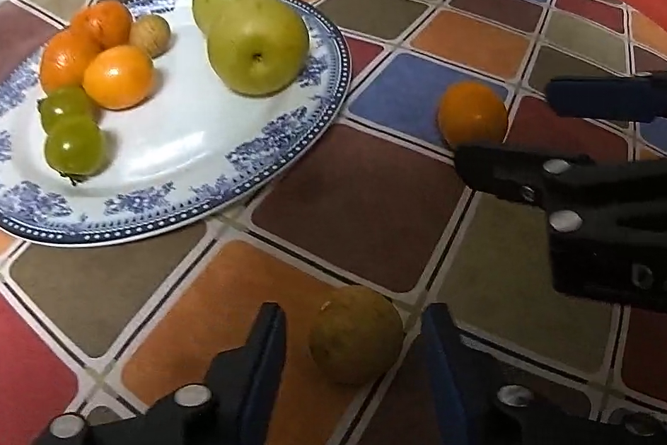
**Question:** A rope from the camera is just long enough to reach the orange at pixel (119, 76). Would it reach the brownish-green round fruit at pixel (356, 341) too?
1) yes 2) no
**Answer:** 1) yes

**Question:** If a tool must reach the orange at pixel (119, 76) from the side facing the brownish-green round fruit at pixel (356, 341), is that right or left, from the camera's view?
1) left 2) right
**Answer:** 2) right

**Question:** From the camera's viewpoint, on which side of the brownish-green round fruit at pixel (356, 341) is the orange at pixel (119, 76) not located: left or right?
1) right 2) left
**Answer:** 1) right

